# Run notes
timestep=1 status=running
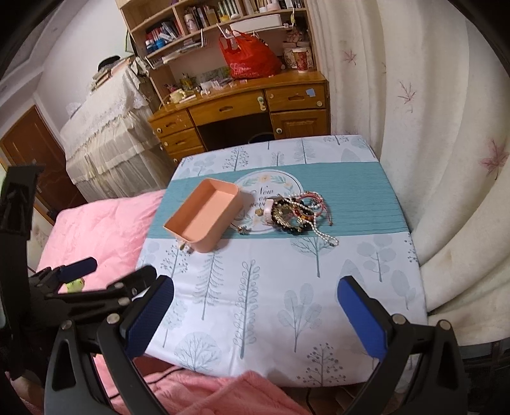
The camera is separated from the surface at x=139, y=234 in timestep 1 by 0.698m.
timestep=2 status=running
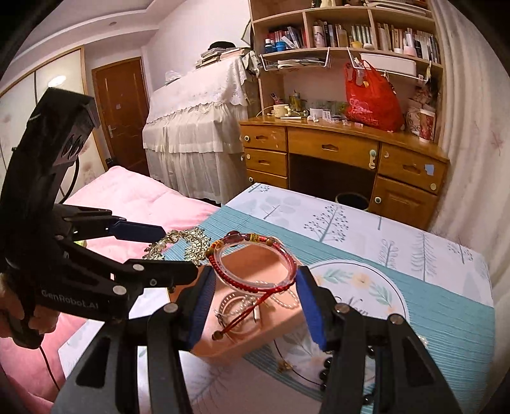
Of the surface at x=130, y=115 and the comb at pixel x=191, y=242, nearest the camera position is the comb at pixel x=191, y=242.
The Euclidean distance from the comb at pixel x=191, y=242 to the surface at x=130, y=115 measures 3.416m.
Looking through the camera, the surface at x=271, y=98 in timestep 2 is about 1.218m away.
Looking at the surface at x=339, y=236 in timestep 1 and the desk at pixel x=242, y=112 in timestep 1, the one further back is the desk at pixel x=242, y=112 in timestep 1.
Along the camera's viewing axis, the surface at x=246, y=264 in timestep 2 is 0.292m out.
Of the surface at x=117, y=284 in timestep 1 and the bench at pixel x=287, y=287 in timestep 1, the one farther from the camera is the bench at pixel x=287, y=287 in timestep 1.
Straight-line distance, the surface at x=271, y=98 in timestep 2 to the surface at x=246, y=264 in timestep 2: 1.332m.
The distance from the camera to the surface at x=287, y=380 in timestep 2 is 0.160m.
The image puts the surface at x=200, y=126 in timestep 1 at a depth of 1.173m.
